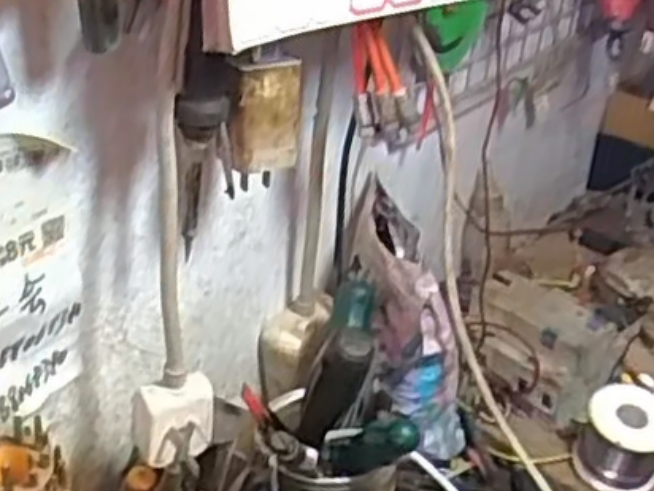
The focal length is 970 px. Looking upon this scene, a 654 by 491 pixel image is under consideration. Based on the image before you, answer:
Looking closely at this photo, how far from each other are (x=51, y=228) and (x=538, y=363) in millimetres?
380

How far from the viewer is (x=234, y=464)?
0.572 meters

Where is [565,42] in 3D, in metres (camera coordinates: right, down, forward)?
(0.216, -0.185, 0.887)

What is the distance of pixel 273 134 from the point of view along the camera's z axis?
0.472 m

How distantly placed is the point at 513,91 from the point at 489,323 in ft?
0.668

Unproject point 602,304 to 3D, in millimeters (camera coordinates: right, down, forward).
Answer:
(225, 47, 826)

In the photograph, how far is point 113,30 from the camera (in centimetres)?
39.2

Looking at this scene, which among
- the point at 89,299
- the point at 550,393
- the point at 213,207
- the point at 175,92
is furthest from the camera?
the point at 550,393

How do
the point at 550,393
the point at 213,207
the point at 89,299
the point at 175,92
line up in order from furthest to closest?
1. the point at 550,393
2. the point at 213,207
3. the point at 89,299
4. the point at 175,92

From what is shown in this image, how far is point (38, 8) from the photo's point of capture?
390 millimetres

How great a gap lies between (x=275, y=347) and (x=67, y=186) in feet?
0.772

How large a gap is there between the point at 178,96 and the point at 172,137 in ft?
0.063

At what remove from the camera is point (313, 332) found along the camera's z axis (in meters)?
0.639

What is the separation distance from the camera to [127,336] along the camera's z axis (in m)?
0.540

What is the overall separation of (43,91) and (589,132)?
2.417ft

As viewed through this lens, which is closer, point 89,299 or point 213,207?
point 89,299

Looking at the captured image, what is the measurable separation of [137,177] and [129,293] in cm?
7.0

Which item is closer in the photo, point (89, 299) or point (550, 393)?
point (89, 299)

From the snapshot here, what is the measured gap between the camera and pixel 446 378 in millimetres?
661

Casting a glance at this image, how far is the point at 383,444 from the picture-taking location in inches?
20.52

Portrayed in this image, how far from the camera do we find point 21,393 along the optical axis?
1.569ft

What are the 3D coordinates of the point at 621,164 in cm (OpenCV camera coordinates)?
(31.7, -8.9, 107.4)
